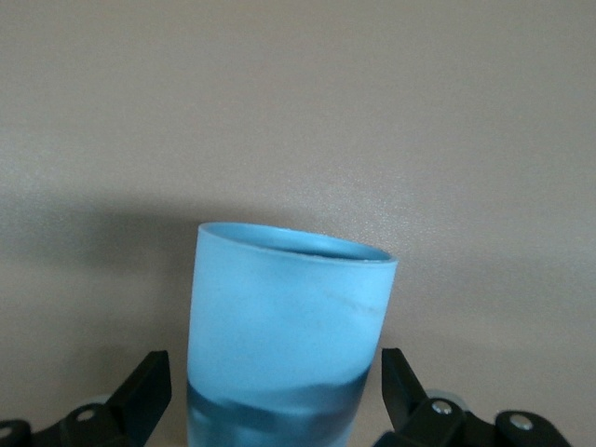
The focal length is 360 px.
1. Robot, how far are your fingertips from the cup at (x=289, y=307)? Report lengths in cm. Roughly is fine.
Roughly 7 cm.
